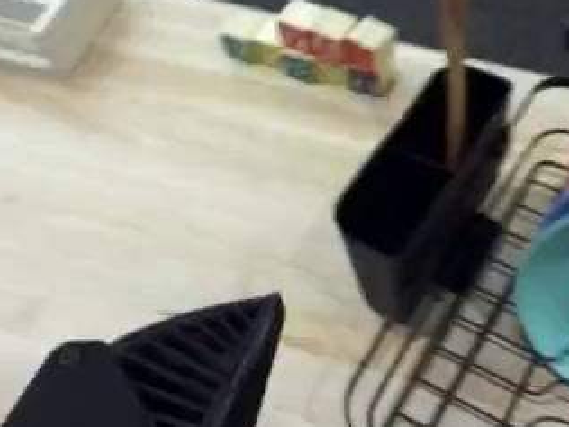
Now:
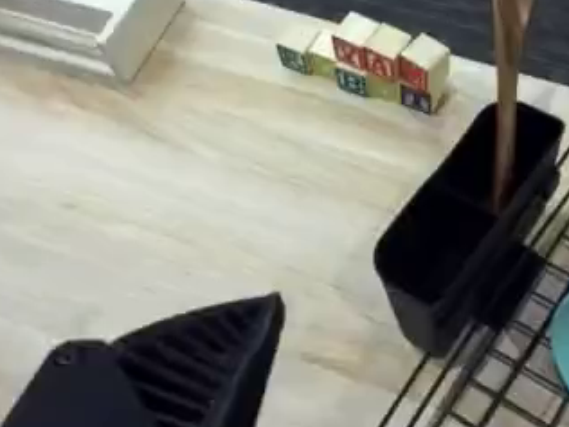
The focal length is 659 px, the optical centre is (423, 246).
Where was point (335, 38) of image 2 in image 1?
[281, 24]
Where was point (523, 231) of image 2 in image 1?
[478, 195]
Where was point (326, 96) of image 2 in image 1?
[273, 83]
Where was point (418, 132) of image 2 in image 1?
[367, 114]
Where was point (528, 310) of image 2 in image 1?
[490, 279]
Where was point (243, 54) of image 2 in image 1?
[186, 47]
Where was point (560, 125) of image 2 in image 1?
[508, 88]
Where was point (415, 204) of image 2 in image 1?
[373, 163]
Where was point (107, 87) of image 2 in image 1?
[45, 81]
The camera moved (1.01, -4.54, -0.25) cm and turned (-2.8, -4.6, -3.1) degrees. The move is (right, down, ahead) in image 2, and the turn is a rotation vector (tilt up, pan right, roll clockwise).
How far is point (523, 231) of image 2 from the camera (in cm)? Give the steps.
Same point in image 1: (478, 195)
Lens distortion: small
Without the rotation = (478, 195) rotated by (2.8, 4.6, 3.1) degrees = (536, 166)
Shift in y = 166 - 231 = -65 px
Pixels from centre = 166 - 246 = -80 px
Depth = (focal length * move down - pixels from centre * move ahead) / shift = (659 * (-4.54) - (-80) * (-0.25)) / (-65) = (-2991.86 - 20) / (-65) = -3011.86 / (-65) = 46.3 cm
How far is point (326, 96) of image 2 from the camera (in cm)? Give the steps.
Same point in image 1: (273, 83)
Lens distortion: small
Without the rotation = (273, 83) rotated by (2.8, 4.6, 3.1) degrees = (336, 45)
Shift in y = 45 - 96 = -51 px
Pixels from centre = 45 - 246 = -201 px
Depth = (focal length * move down - pixels from centre * move ahead) / shift = (659 * (-4.54) - (-201) * (-0.25)) / (-51) = (-2991.86 - 50.25) / (-51) = -3042.11 / (-51) = 59.6 cm
